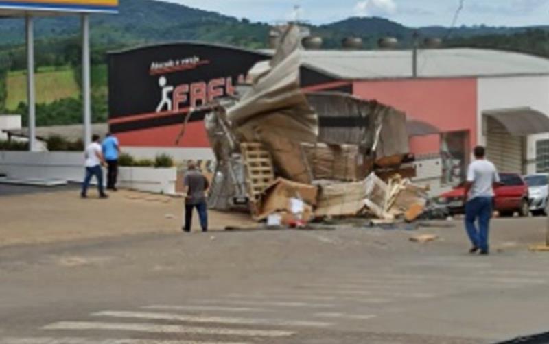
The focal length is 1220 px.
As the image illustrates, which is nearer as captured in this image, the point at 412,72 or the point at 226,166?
the point at 226,166

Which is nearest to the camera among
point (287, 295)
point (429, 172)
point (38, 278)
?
point (287, 295)

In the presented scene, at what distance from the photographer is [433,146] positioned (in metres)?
48.3

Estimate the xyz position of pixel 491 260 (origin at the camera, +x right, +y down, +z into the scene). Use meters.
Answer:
(3.20, 1.30, 17.94)

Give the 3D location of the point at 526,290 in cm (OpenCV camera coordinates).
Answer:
(292, 138, 1408)

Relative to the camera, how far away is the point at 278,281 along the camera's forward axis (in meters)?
15.5

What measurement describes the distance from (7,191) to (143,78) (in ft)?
69.7

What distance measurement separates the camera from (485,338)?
32.9ft

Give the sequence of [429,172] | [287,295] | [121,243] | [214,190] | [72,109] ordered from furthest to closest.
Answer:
[72,109], [429,172], [214,190], [121,243], [287,295]

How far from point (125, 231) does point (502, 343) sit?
16.3m

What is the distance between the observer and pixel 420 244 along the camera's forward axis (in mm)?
20828

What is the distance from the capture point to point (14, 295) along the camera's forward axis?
14172 millimetres

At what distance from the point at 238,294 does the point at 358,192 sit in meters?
15.4

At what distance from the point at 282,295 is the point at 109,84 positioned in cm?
3870

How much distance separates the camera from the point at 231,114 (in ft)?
99.8

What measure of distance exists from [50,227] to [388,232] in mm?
6431

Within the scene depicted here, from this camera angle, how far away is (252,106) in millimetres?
30000

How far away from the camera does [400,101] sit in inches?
1877

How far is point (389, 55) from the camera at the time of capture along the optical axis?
57812 mm

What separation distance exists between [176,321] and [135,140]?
39.9m

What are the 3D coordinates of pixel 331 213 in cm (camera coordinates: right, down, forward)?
(134, 98, 2875)

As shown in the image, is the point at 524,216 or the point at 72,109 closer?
the point at 524,216
